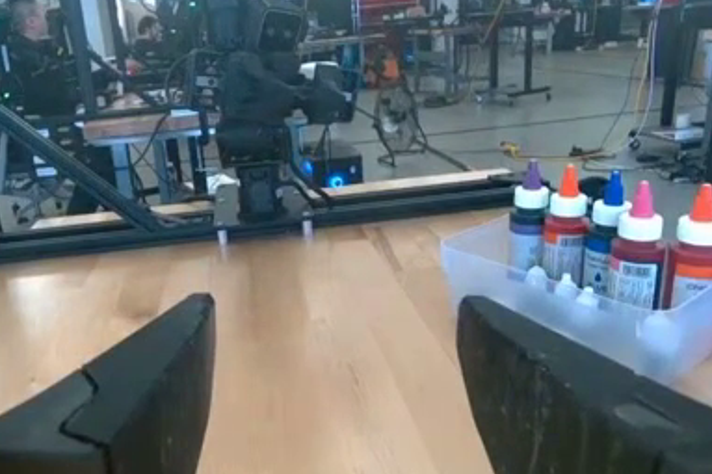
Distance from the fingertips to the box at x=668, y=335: 36.2 cm.
